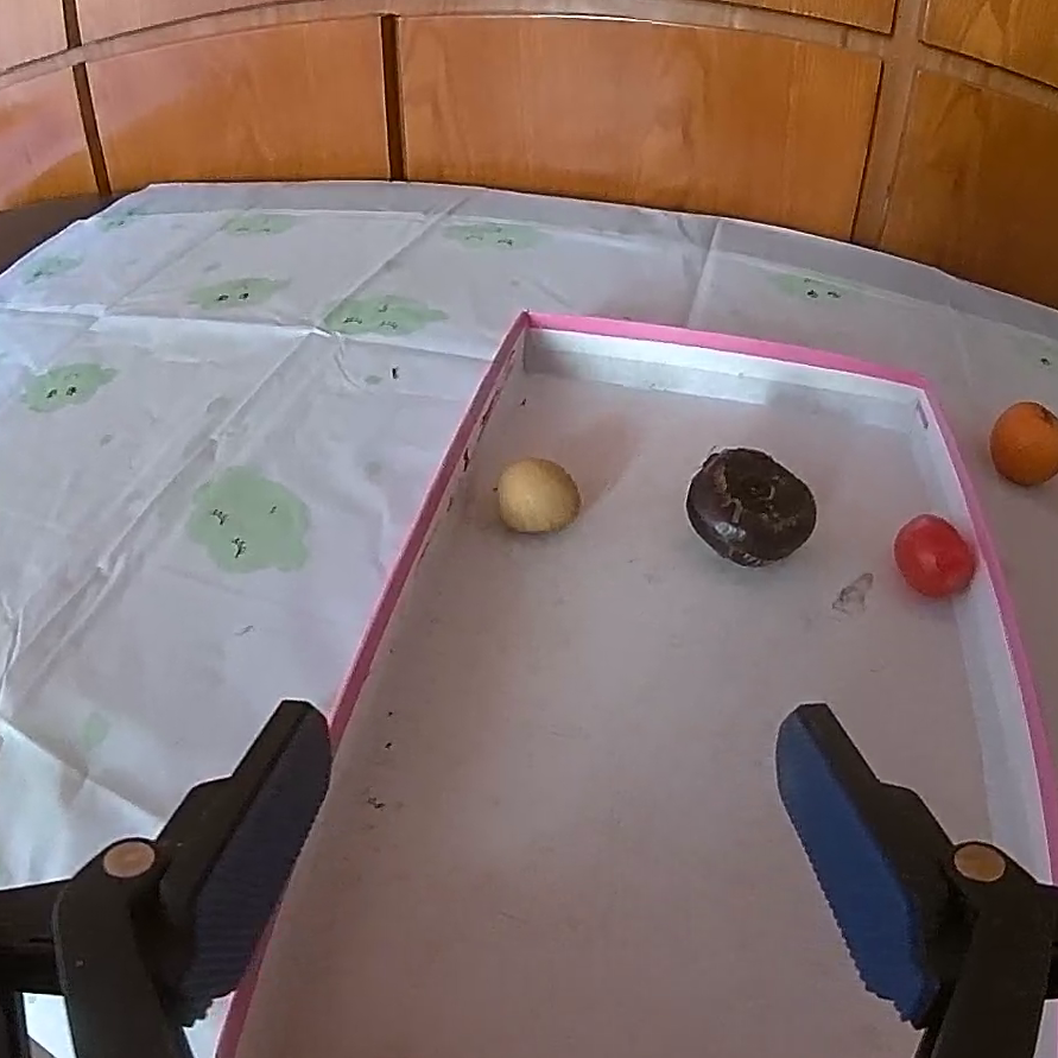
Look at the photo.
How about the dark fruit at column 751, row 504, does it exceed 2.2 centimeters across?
Yes.

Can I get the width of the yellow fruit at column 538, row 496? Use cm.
Approximately 2.9 centimeters.

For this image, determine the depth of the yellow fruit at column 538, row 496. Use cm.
Approximately 24.7 centimeters.

